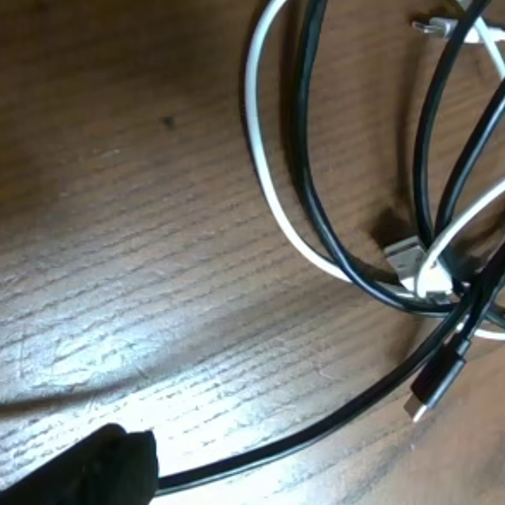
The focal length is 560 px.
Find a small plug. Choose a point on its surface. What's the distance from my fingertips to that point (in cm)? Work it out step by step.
Where the fingertips would meet: pixel (332, 459), depth ≈ 9.5 cm
Small plug: pixel (438, 375), depth ≈ 18.3 cm
Ahead = object depth - fingertip depth = 18.3 - 9.5 = 8.8 cm
Right of the fingertips ≈ 3.4 cm
Down from the fingertips ≈ 0.3 cm
Straight-line distance = √(ahead² + right² + down²) = √(8.8² + 3.4² + 0.3²) = 9.4 cm
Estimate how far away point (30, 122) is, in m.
0.131
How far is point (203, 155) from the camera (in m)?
0.152
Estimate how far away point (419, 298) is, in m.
0.190
